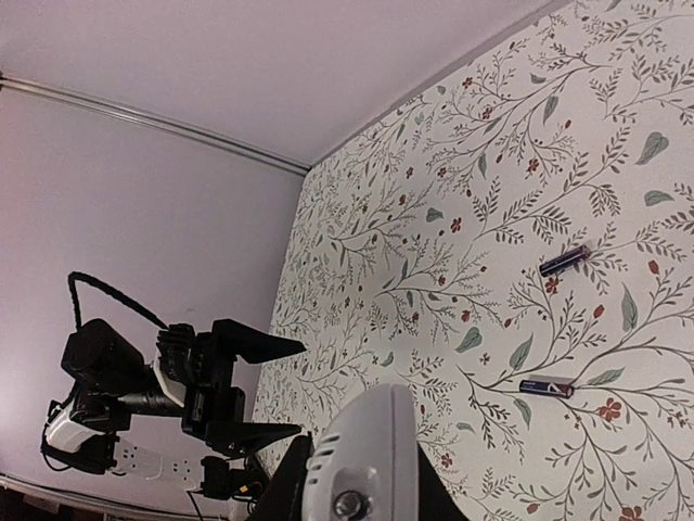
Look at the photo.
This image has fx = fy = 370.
pixel x=181, y=268 z distance from camera	86.1 centimetres
pixel x=405, y=14 camera distance	41.1 centimetres
viewer distance to pixel x=351, y=75	57.0 centimetres
pixel x=403, y=290 or pixel x=115, y=86 in front	Pixel x=403, y=290
pixel x=351, y=75 → pixel x=541, y=498 length	61.9 centimetres
